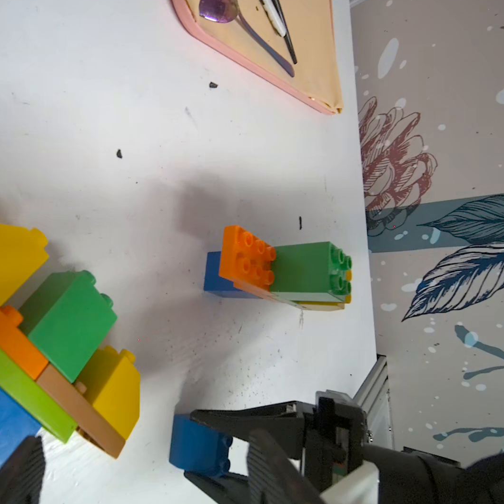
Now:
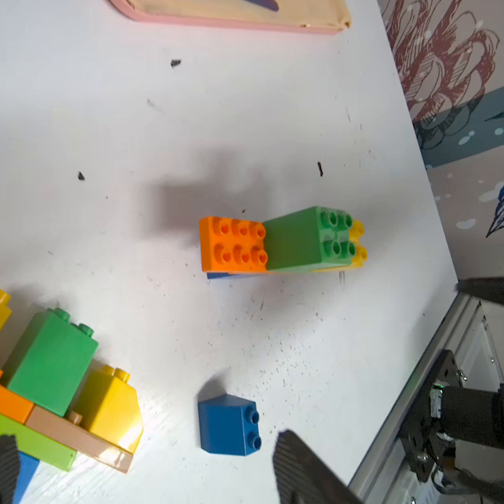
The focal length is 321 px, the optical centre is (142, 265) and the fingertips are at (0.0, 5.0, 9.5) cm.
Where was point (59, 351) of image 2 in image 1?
[81, 315]
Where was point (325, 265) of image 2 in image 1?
[324, 297]
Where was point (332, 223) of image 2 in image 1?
[340, 260]
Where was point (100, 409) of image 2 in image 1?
[105, 385]
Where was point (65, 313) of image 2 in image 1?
[92, 278]
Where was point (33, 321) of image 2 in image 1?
[52, 280]
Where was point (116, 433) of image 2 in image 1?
[115, 415]
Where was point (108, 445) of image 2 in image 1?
[105, 424]
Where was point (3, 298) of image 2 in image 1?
[43, 241]
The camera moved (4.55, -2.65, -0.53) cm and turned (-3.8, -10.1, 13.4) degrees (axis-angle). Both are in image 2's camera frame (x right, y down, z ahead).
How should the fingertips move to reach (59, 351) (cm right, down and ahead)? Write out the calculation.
Match in image 1: (81, 315)
Lens distortion: small
With the camera's turn undone = (81, 315) rotated by (3.8, 10.1, -13.4) degrees = (149, 299)
Disparity in x = 149 - 59 = 90 px
Pixels from centre = 149 - 142 = 7 px
Depth = (focal length * move right - pixels from centre * move ahead) / disparity = (321 * 4.55 - 7 * (-0.53)) / 90 = (1460.55 - (-3.71)) / 90 = 1464.26 / 90 = 16.3 cm
Right of the camera ≈ -4.2 cm
Down from the camera ≈ 4.1 cm
Offset = (right, down, depth) - fingertips = (-4.2, 4.1, 16.3) - (0.0, 5.0, 9.5) = (-4.2, -0.9, 6.8) cm
Would closing now pinch that exact spot? no
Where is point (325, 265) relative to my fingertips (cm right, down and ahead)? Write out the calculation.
Match in image 1: (324, 297)
Lens distortion: small
With the camera's turn undone = (324, 297) rotated by (3.8, 10.1, -13.4) degrees = (408, 223)
Disparity in x = 408 - 325 = 83 px
Pixels from centre = 408 - 142 = 266 px
Depth = (focal length * move right - pixels from centre * move ahead) / disparity = (321 * 4.55 - 266 * (-0.53)) / 83 = (1460.55 - (-140.98)) / 83 = 1601.53 / 83 = 19.3 cm
Right of the camera = (x - centre x) * depth / focal length = (325 - 142) * 19.3 / 321 = 11.0 cm
Down from the camera = (y - centre y) * depth / focal length = (265 - 265) * 19.3 / 321 = 0.0 cm
Offset = (right, down, depth) - fingertips = (11.0, 0.0, 19.3) - (0.0, 5.0, 9.5) = (11.0, -5.0, 9.8) cm
Would closing now pinch that exact spot? no
